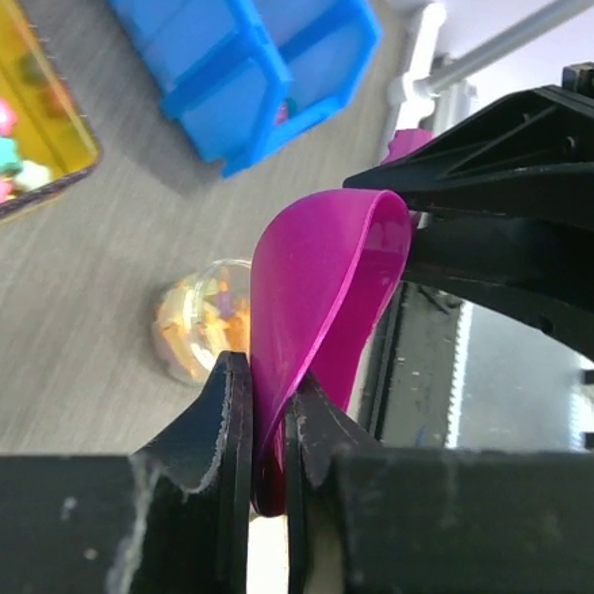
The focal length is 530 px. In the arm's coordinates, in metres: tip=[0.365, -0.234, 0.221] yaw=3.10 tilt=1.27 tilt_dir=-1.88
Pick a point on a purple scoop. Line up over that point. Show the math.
Purple scoop: at (328, 263)
Going straight down, the gripper lands at: (27, 411)
Offset right in the picture ≈ -0.008 m (measured in the arm's xy plane; from this camera angle, the point appears right of the landing spot)
Offset up in the picture ≈ 0.019 m
Picture right, in the arm's axes = (cos(yaw), sin(yaw)) = (cos(3.10), sin(3.10)) = (-0.999, 0.042)
Picture up, in the arm's axes = (-sin(yaw), cos(yaw)) = (-0.042, -0.999)
Move = offset right × picture right + offset up × picture up = -0.008 × (-0.999, 0.042) + 0.019 × (-0.042, -0.999) = (0.007, -0.019) m
New position = tip + move = (0.365, -0.234) + (0.007, -0.019) = (0.372, -0.253) m
Distance to move = √(0.007² + (-0.019)²) = 0.02025 m
Lined up before the move (within 0.02 m)? 0.02025 ≥ 0.02, so no
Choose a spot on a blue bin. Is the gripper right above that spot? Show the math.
Blue bin: at (256, 56)
Going straight down, the gripper lands at: (27, 411)
Offset right in the picture ≈ 0.074 m
Offset up in the picture ≈ 0.212 m
Picture right, in the arm's axes = (cos(yaw), sin(yaw)) = (cos(3.10), sin(3.10)) = (-0.999, 0.042)
Picture up, in the arm's axes = (-sin(yaw), cos(yaw)) = (-0.042, -0.999)
Move = offset right × picture right + offset up × picture up = 0.074 × (-0.999, 0.042) + 0.212 × (-0.042, -0.999) = (-0.083, -0.209) m
New position = tip + move = (0.365, -0.234) + (-0.083, -0.209) = (0.282, -0.443) m
Distance to move = √((-0.083)² + (-0.209)²) = 0.225 m
Lined up (within 0.02 m)? 0.225 ≥ 0.02, so no
